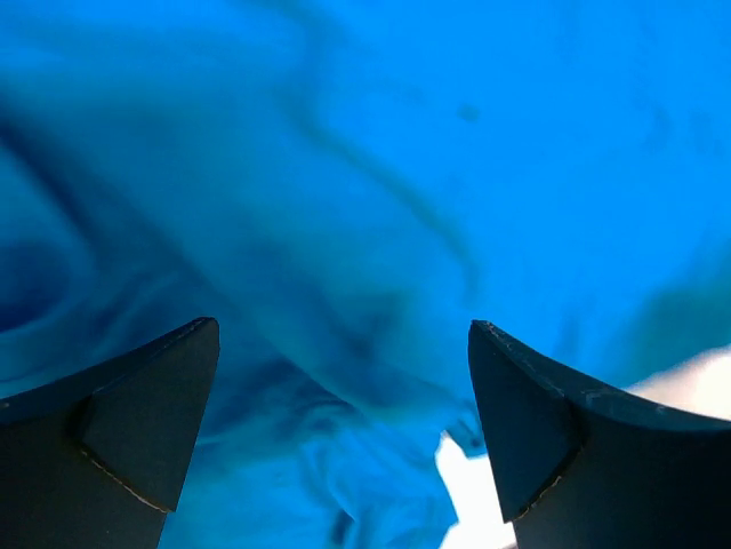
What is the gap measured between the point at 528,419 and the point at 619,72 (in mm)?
165

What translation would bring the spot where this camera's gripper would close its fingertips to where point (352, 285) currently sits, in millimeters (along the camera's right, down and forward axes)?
(4, -14, 19)

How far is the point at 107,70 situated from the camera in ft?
0.392

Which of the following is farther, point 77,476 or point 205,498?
point 205,498

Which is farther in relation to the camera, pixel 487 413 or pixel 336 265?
pixel 336 265

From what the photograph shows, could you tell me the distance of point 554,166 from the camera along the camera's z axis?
0.194m

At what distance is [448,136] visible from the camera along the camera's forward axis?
6.60 inches

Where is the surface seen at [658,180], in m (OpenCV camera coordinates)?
(0.153, -0.050, 0.225)

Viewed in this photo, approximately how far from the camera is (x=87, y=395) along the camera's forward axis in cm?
8.3

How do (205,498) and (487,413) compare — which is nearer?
(487,413)

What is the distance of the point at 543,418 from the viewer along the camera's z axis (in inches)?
3.47

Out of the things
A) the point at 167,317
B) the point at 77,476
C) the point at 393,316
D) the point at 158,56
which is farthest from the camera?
the point at 393,316

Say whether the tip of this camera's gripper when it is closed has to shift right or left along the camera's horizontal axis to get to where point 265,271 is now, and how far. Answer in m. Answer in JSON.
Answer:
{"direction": "left", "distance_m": 0.026}

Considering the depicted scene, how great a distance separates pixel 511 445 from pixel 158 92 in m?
0.133

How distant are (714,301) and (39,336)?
37.4 centimetres

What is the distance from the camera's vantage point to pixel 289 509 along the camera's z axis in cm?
20.2

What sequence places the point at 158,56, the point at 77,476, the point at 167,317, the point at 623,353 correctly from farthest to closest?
1. the point at 623,353
2. the point at 167,317
3. the point at 158,56
4. the point at 77,476

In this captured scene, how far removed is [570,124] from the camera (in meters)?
0.188

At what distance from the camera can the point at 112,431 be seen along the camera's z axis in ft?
0.288

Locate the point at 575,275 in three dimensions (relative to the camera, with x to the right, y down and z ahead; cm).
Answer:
(11.2, -0.2, 23.0)

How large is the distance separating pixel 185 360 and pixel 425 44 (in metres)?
0.126

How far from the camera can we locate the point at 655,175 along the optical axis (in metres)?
0.222

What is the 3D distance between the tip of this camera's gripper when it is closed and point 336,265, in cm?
2.6

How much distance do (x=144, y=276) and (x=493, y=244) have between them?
14.0 centimetres

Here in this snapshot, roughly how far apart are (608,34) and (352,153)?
0.117 metres

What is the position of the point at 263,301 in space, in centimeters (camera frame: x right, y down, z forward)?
(-3.3, 0.8, 15.7)

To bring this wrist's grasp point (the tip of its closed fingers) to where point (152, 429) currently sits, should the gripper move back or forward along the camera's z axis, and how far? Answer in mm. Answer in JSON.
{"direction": "back", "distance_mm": 45}
